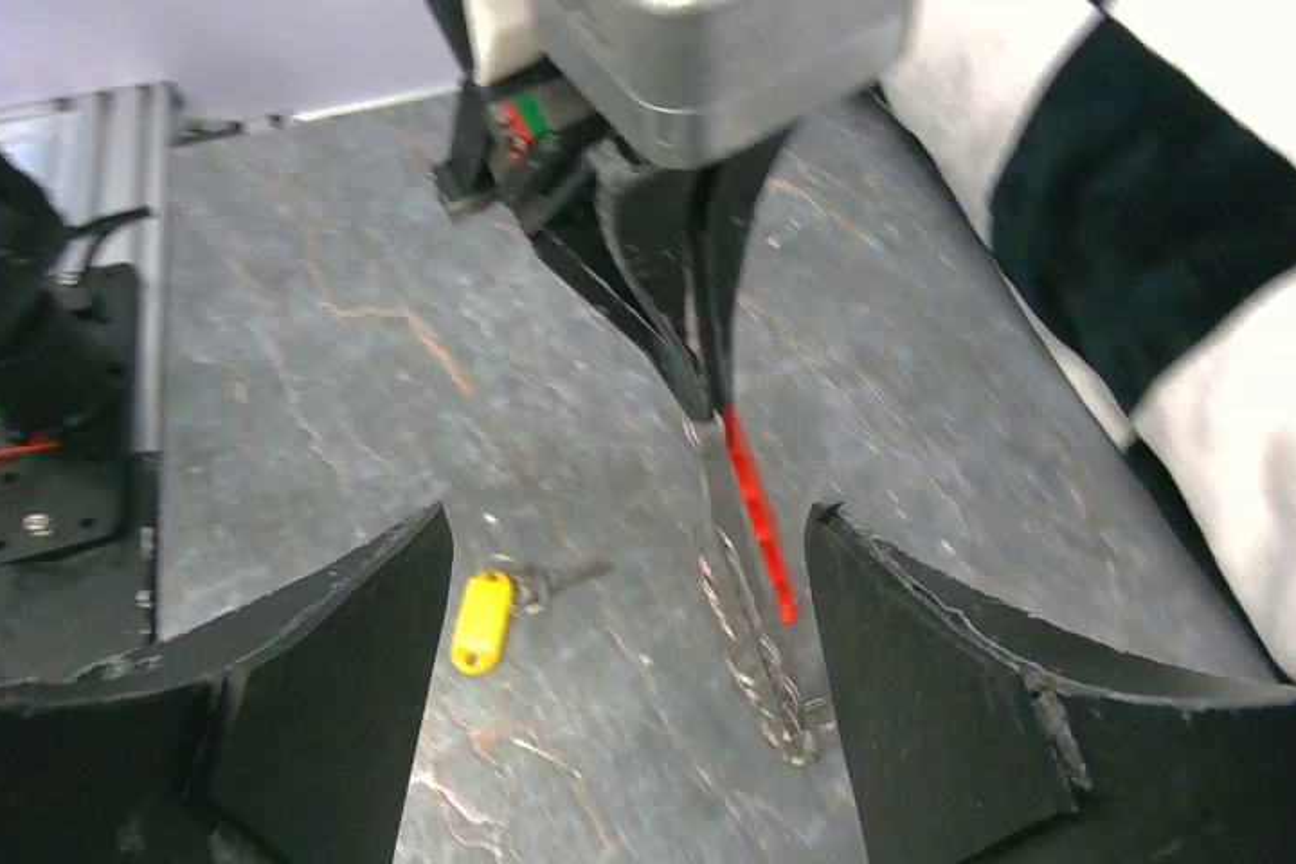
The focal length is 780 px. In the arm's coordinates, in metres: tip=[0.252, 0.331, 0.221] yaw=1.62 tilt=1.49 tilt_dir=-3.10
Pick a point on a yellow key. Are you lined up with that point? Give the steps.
Yellow key: at (483, 621)
Spot straight below the gripper: (623, 765)
Gap right in the image ≈ -0.065 m
Gap up in the image ≈ 0.061 m
Image right, in the arm's axes = (cos(yaw), sin(yaw)) = (cos(1.62), sin(1.62)) = (-0.049, 0.999)
Image up, in the arm's axes = (-sin(yaw), cos(yaw)) = (-0.999, -0.049)
Move = gap right × image right + gap up × image up = -0.065 × (-0.049, 0.999) + 0.061 × (-0.999, -0.049) = (-0.058, -0.068) m
Target = tip + move = (0.252, 0.331) + (-0.058, -0.068) = (0.194, 0.263) m
Distance to move = √((-0.058)² + (-0.068)²) = 0.089 m
Lined up (within 0.02 m)? 0.089 ≥ 0.02, so no
